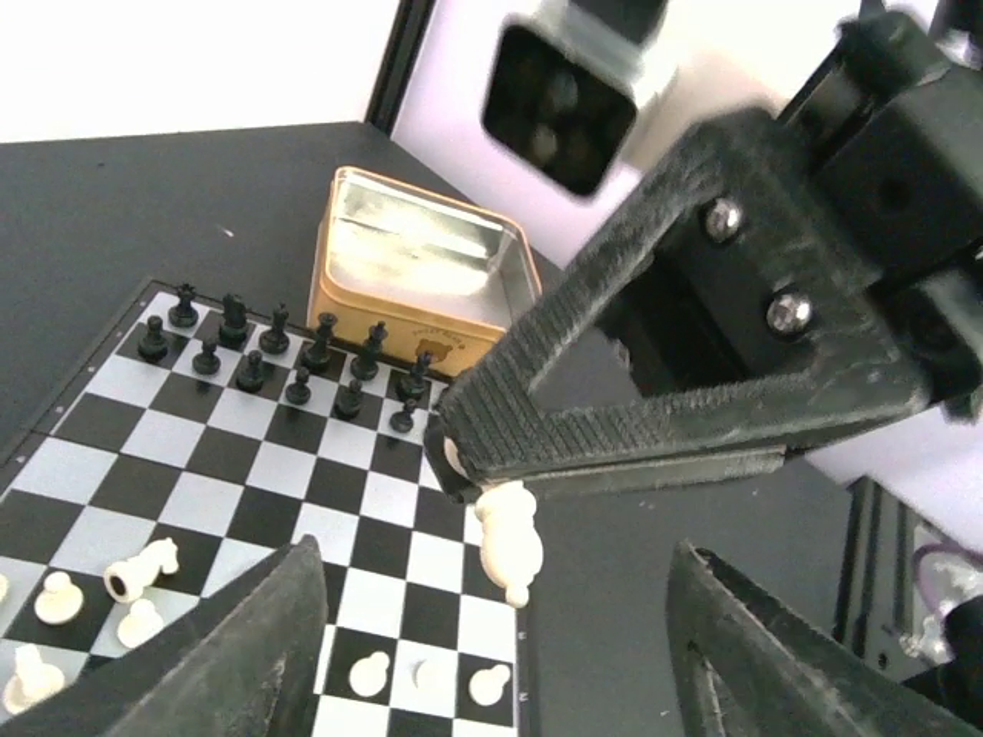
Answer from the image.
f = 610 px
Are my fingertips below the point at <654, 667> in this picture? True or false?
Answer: false
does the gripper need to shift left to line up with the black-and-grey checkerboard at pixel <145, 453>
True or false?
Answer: true
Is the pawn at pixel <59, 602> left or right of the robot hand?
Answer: left
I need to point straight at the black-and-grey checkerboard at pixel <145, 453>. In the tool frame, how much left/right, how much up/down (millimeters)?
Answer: left: 184 / down: 100
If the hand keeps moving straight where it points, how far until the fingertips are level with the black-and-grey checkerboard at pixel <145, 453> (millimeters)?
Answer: 186
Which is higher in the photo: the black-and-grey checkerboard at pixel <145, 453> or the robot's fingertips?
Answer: the black-and-grey checkerboard at pixel <145, 453>
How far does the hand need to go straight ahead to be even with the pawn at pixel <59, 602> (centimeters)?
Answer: 10.4
